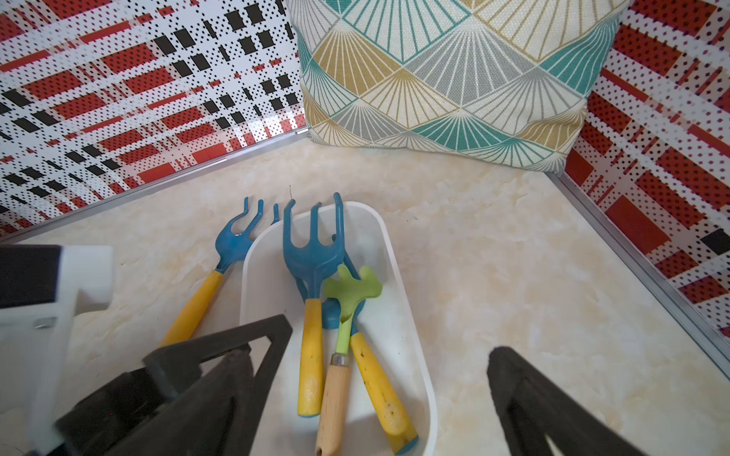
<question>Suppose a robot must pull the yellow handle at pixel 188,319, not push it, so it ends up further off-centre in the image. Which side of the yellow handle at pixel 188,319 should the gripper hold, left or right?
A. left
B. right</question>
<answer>A. left</answer>
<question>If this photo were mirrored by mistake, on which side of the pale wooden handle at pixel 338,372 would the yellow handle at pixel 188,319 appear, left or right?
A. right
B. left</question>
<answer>A. right</answer>
